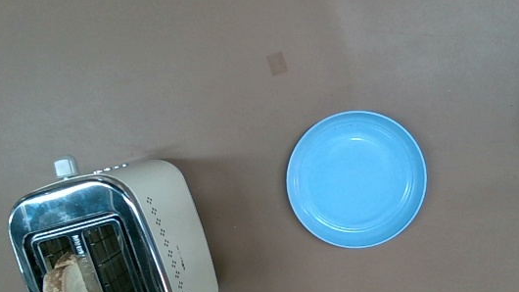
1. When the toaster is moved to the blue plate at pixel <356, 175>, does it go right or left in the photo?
right
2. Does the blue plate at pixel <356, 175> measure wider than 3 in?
Yes
